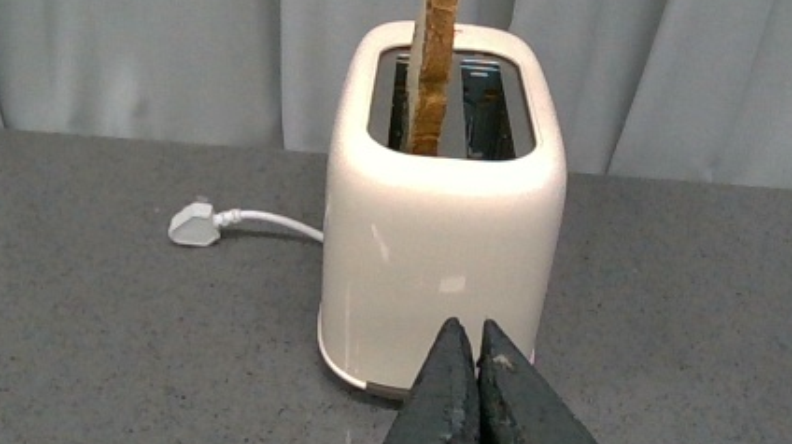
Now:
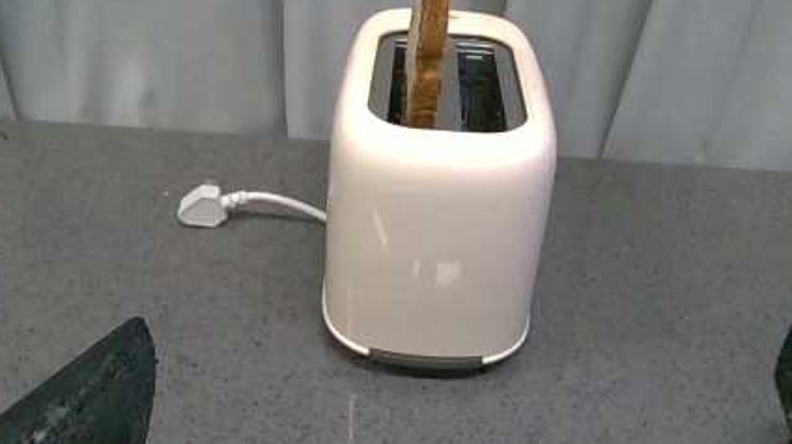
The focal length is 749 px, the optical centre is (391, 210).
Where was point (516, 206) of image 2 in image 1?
[523, 237]
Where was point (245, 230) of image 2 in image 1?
[238, 250]
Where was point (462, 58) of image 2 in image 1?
[466, 75]
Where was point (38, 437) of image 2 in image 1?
on the gripper
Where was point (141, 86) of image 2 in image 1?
[132, 96]
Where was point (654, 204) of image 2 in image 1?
[663, 223]
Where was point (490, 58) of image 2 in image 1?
[496, 76]
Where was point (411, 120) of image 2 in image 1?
[414, 145]
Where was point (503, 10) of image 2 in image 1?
[509, 20]
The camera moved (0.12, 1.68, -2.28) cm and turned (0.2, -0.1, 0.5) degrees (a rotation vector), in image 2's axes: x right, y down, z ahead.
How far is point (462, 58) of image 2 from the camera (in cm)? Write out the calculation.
In image 1: (466, 75)
Lens distortion: small
With the camera's turn undone = (466, 75) rotated by (-0.2, 0.1, -0.5) degrees = (466, 77)
Disparity in y = 77 - 58 = 19 px
Pixels from centre = 77 - 210 = -133 px
Depth = (focal length * move down - pixels from centre * move ahead) / disparity = (749 * 1.68 - (-133) * (-2.28)) / 19 = (1258.32 - 303.24) / 19 = 955.08 / 19 = 50.3 cm
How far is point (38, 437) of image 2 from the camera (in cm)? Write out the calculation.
In image 1: it moves with the camera, so can't triangulate
Depth by eye ~ 7.4 cm
